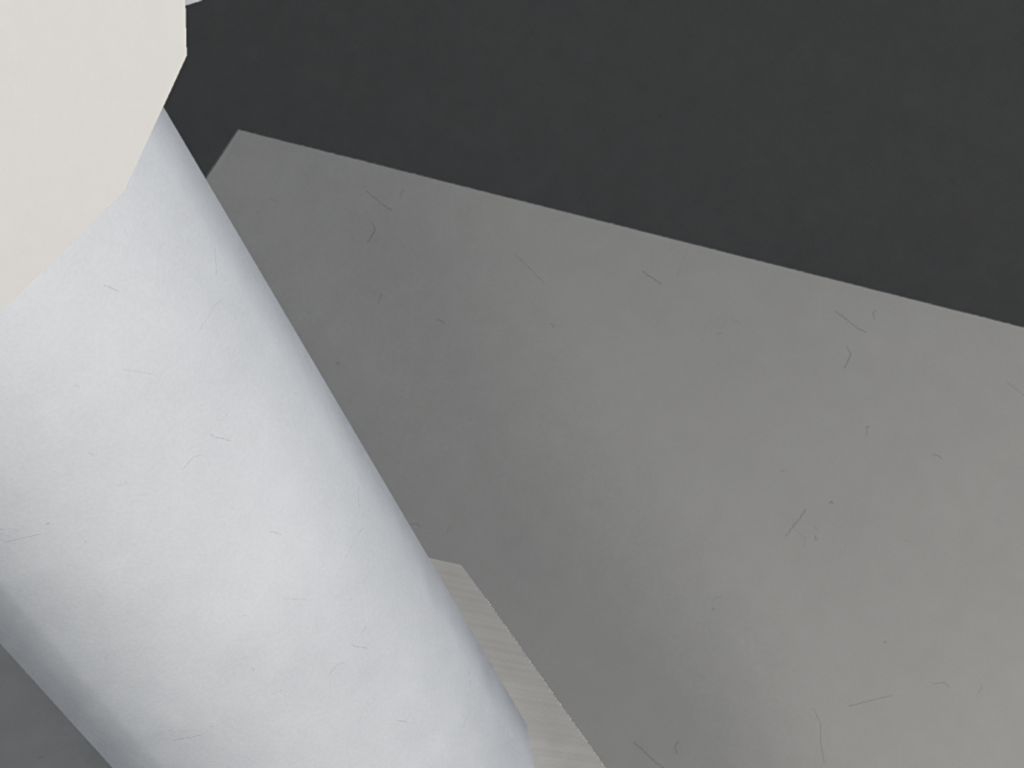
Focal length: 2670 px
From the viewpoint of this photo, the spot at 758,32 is 192.8cm away.
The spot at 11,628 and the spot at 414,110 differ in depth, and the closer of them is the spot at 11,628.
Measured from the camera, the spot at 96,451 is 45.3cm away.
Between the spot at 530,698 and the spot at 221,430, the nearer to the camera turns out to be the spot at 221,430.
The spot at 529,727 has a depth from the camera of 65.7cm.
